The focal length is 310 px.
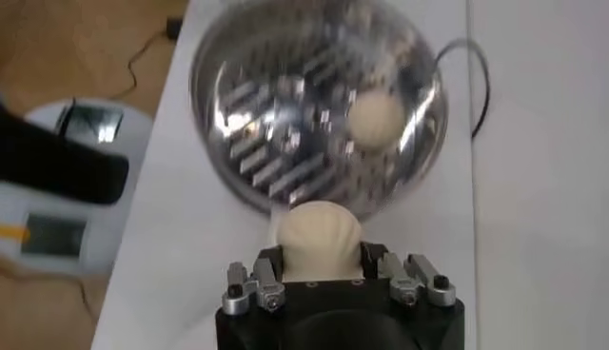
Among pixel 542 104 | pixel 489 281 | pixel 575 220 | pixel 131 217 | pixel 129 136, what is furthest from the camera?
pixel 129 136

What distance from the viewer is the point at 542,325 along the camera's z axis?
539 mm

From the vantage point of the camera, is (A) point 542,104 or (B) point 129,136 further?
(B) point 129,136

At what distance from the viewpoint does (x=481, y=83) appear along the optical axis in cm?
63.2

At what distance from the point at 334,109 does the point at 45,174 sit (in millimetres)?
796

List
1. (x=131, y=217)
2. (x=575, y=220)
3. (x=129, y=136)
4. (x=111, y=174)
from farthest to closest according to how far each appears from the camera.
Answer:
(x=129, y=136), (x=111, y=174), (x=575, y=220), (x=131, y=217)

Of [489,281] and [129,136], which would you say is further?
[129,136]

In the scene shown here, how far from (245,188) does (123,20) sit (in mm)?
1516

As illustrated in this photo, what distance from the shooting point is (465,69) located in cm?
65.2

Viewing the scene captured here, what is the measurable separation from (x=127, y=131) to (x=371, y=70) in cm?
91.6

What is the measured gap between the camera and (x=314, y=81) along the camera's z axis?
0.44 metres

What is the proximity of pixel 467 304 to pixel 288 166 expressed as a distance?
0.40 meters

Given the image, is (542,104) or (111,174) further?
(111,174)

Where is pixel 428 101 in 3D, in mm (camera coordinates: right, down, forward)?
(151, -99, 388)

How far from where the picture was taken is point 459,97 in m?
0.63

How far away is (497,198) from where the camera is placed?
0.59 m

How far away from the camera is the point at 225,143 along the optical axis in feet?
1.29

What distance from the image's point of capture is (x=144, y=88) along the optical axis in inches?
52.45

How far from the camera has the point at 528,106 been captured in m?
0.65

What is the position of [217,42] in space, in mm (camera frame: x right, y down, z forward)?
(-105, -162, 365)

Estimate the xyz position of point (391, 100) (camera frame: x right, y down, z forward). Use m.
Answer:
(0.107, -0.102, 0.397)

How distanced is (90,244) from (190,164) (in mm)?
617
